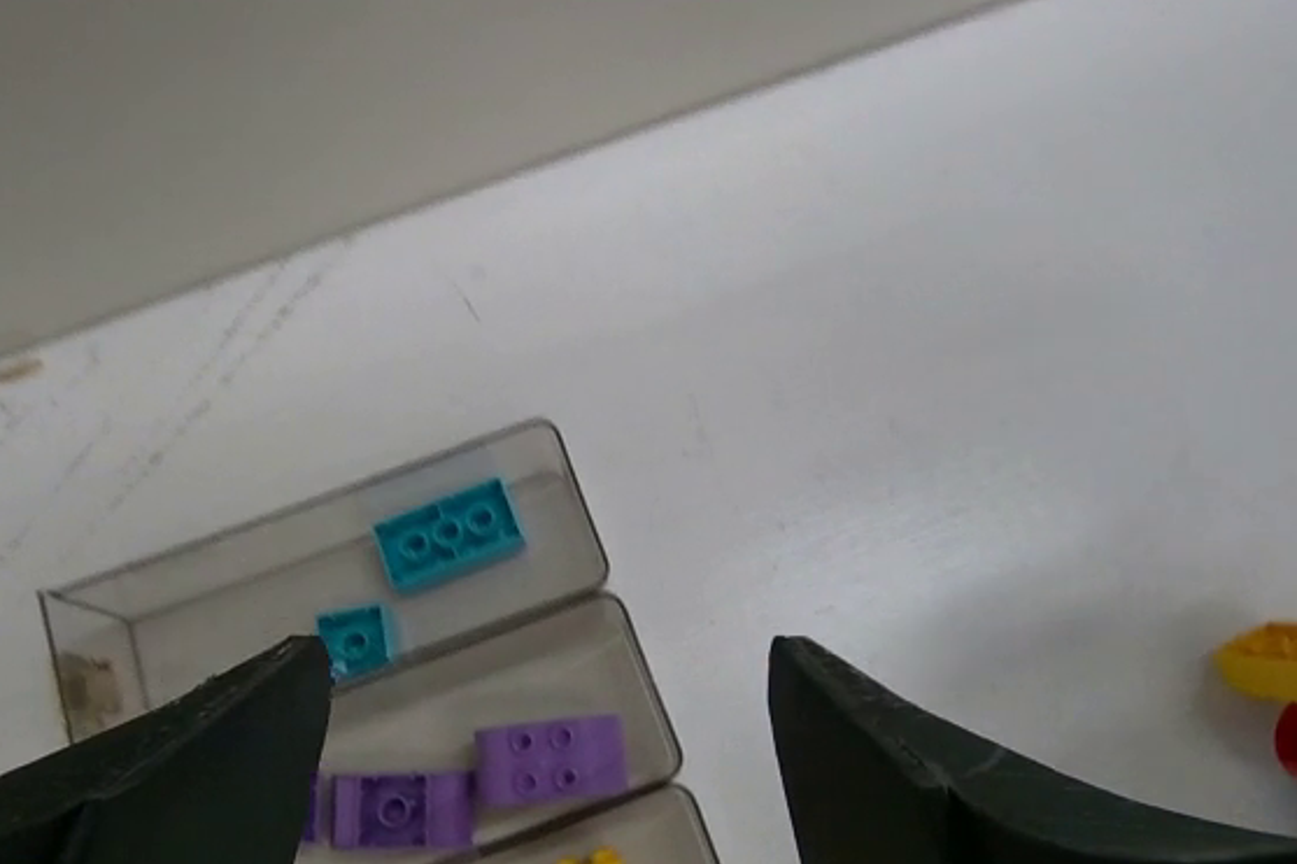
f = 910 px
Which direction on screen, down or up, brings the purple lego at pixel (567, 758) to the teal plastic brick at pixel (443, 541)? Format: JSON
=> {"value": "up"}
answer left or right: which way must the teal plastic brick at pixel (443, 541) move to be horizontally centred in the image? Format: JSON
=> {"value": "right"}
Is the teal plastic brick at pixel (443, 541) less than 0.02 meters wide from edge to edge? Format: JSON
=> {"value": false}
